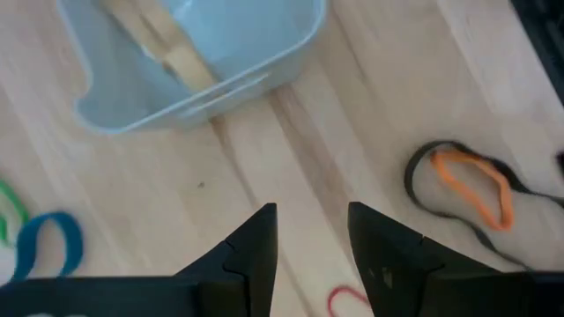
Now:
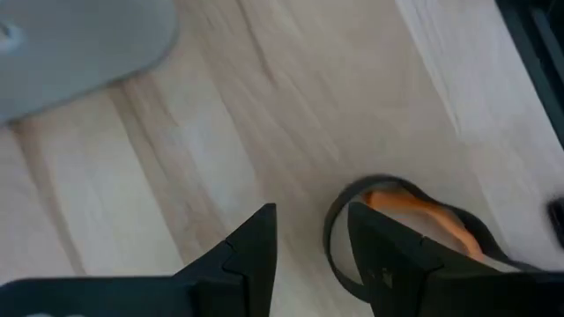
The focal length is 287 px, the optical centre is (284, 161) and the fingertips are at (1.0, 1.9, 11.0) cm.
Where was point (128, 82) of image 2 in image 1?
[278, 91]
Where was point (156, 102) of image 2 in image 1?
[295, 102]
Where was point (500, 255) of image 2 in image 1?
[522, 188]
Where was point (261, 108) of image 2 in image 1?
[361, 102]
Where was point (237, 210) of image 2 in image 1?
[349, 165]
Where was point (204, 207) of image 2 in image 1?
[328, 165]
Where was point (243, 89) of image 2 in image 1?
[349, 90]
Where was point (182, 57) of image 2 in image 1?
[310, 73]
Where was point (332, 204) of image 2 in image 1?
[409, 160]
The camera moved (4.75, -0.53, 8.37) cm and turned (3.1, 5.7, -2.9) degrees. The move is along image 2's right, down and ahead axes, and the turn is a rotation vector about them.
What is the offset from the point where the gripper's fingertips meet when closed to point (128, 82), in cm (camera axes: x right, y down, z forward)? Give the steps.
Same point in image 1: (278, 91)
Lens distortion: small
Corrected for the turn = (278, 91) rotated by (-3.1, -5.7, 2.9) degrees = (253, 106)
Disparity in x = 253 - 128 = 125 px
Pixels from centre = 253 - 284 = -31 px
Depth = (focal length × move right - pixels from centre × move ahead) / disparity = (287 × 4.75 - (-31) × 8.37) / 125 = (1363.25 - (-259.47)) / 125 = 1622.72 / 125 = 13.0 cm
Right of the camera ≈ -7.2 cm
Down from the camera ≈ -3.7 cm
From the fingertips = (right, down, depth) - fingertips = (-7.2, -3.7, 13.0) - (1.0, 1.9, 11.0) = (-8.2, -5.6, 2.0) cm
Would the fingertips close on that exact spot? no
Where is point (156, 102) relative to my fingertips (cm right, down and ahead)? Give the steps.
Same point in image 1: (295, 102)
Lens distortion: small
Corrected for the turn = (295, 102) rotated by (-3.1, -5.7, 2.9) degrees = (269, 118)
Disparity in x = 269 - 156 = 113 px
Pixels from centre = 269 - 284 = -15 px
Depth = (focal length × move right - pixels from centre × move ahead) / disparity = (287 × 4.75 - (-15) × 8.37) / 113 = (1363.25 - (-125.55)) / 113 = 1488.8 / 113 = 13.2 cm
Right of the camera = (x - centre x) × depth / focal length = (156 - 284) × 13.2 / 287 = -5.9 cm
Down from the camera = (y - centre y) × depth / focal length = (102 - 161) × 13.2 / 287 = -2.7 cm
From the fingertips = (right, down, depth) - fingertips = (-5.9, -2.7, 13.2) - (1.0, 1.9, 11.0) = (-6.9, -4.6, 2.2) cm
Would the fingertips close on that exact spot? no
